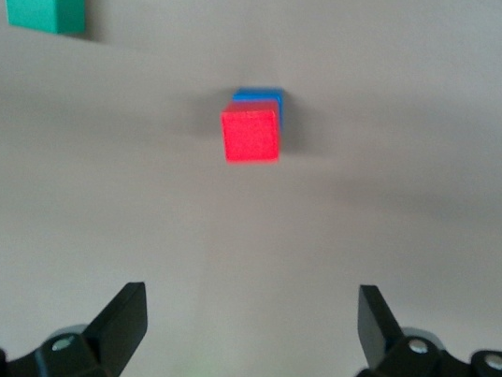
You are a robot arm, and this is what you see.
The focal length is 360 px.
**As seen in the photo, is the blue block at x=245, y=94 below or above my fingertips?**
above

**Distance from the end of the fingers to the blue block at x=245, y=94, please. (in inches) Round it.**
roughly 10in

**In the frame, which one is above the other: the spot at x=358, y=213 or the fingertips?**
the spot at x=358, y=213

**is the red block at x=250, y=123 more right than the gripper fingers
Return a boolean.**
false

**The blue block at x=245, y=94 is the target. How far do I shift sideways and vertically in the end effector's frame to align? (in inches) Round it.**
left 1in, up 4in

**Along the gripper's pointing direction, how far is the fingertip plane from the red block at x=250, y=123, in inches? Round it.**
roughly 7in

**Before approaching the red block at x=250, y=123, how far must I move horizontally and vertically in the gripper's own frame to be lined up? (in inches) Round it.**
left 1in, up 3in

